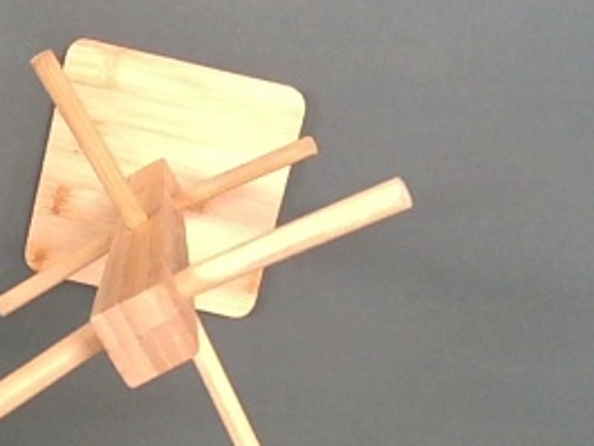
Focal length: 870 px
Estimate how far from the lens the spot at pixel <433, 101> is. The depth is 616 mm.
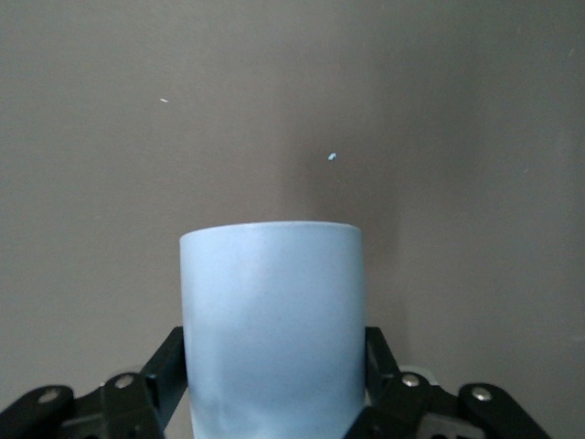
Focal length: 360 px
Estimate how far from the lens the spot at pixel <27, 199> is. The depth is 300 mm.
